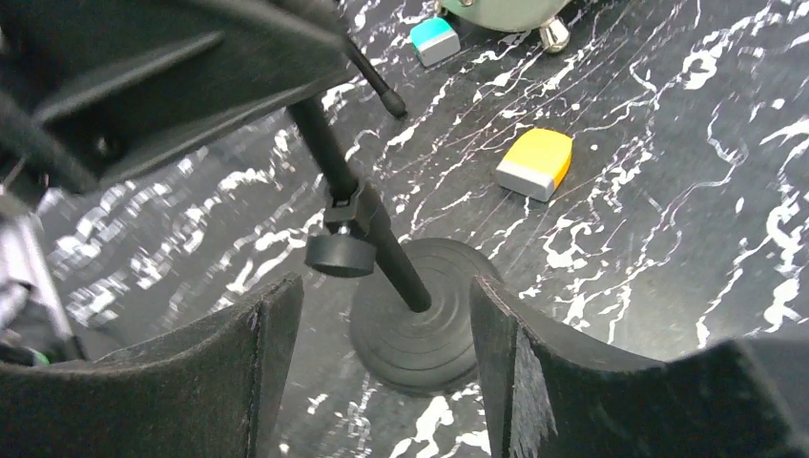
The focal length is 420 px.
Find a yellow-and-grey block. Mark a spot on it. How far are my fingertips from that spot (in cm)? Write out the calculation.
Where the fingertips would meet: pixel (383, 282), depth ≈ 14.9 cm
Yellow-and-grey block: pixel (531, 169), depth ≈ 30.4 cm
Ahead = object depth − fingertip depth = 30.4 − 14.9 = 15.5 cm
Right of the fingertips ≈ 10.1 cm
Down from the fingertips ≈ -6.5 cm
Total distance = √(ahead² + right² + down²) = √(15.5² + 10.1² + (-6.5)²) = 19.6 cm
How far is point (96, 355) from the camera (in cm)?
37.3
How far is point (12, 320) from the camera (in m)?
0.416
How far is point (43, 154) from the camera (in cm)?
10.3
